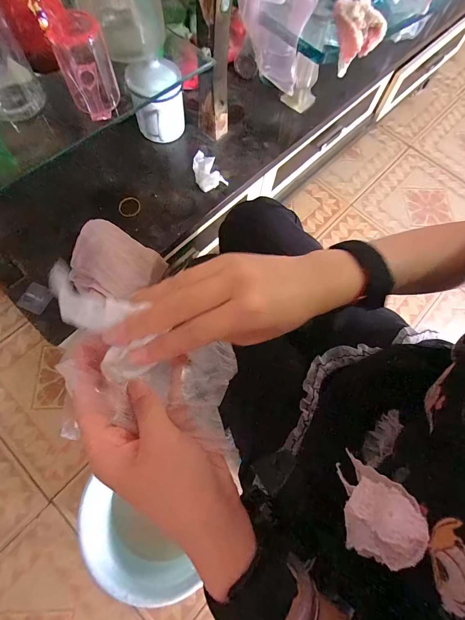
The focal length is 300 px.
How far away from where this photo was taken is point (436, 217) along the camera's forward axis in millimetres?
1098

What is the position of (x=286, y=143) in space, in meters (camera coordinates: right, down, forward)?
(0.152, -0.469, 0.847)

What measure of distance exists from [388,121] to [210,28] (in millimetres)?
1054

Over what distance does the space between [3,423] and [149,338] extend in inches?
33.34

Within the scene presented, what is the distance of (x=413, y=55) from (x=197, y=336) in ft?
4.151

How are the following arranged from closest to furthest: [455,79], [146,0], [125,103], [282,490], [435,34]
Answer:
[282,490], [146,0], [125,103], [435,34], [455,79]

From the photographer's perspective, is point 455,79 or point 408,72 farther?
point 455,79

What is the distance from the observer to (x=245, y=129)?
2.272ft

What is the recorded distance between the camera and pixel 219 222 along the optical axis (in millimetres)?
676

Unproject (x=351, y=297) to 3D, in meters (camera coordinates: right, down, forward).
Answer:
(0.091, -0.010, 0.231)

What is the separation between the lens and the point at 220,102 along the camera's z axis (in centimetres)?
62.2

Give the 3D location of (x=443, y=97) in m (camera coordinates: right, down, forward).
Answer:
(0.970, -0.975, 1.379)

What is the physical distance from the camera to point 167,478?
16.7 centimetres

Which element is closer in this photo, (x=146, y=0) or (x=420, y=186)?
(x=146, y=0)

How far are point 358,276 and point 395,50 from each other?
1.044 meters

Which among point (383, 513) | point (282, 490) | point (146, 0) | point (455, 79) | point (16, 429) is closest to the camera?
point (383, 513)

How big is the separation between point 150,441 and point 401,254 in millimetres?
261

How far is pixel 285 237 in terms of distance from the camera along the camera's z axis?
50.7 centimetres

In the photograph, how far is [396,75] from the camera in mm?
919

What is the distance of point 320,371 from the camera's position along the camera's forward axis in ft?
1.373

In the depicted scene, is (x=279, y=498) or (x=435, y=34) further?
(x=435, y=34)

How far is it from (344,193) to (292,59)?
57.5 cm

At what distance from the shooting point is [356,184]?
112.8 centimetres
